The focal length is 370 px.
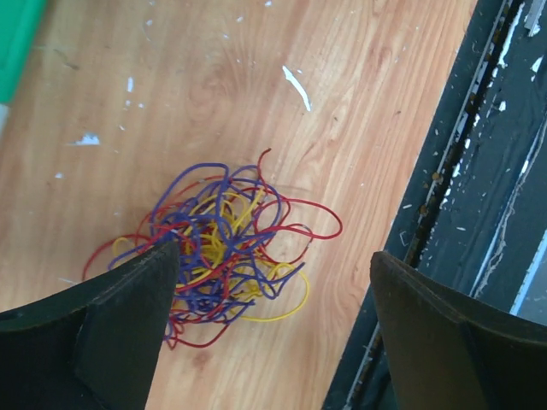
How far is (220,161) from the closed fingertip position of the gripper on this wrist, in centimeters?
11.6

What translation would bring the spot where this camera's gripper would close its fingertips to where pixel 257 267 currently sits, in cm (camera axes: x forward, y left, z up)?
(11.7, 1.1, -2.5)

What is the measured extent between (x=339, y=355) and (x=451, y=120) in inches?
8.42

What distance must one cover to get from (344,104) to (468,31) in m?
0.119

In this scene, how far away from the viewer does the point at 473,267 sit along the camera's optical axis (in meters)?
0.323

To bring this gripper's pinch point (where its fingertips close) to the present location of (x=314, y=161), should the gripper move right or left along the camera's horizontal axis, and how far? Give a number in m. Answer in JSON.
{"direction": "right", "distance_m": 0.029}

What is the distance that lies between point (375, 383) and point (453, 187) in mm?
186

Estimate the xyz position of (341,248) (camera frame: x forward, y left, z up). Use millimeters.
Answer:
(287, -53, -34)

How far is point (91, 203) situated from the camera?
0.232 metres

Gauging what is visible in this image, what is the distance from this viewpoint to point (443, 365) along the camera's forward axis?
8.3 centimetres

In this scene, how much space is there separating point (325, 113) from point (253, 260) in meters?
0.115

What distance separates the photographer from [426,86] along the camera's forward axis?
0.906 ft

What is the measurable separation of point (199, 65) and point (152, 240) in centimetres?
11.6

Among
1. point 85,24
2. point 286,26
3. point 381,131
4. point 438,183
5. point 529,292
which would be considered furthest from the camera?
point 529,292

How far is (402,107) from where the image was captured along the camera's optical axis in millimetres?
275

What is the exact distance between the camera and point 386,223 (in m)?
0.293

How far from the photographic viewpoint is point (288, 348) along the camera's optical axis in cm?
29.4

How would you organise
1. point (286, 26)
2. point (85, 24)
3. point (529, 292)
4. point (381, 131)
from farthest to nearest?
1. point (529, 292)
2. point (381, 131)
3. point (286, 26)
4. point (85, 24)

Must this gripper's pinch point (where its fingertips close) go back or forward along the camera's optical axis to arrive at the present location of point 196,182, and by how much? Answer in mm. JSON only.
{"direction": "forward", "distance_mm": 98}

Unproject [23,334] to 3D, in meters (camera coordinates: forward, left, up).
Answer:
(0.059, 0.041, -0.021)

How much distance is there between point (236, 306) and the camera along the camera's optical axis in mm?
272

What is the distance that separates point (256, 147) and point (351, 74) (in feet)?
0.277

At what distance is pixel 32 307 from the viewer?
83 millimetres

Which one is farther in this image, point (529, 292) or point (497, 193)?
point (529, 292)

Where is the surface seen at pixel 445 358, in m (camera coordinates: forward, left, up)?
(0.082, -0.039, -0.034)

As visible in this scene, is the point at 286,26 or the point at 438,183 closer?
the point at 286,26

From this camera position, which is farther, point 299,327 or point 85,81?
point 299,327
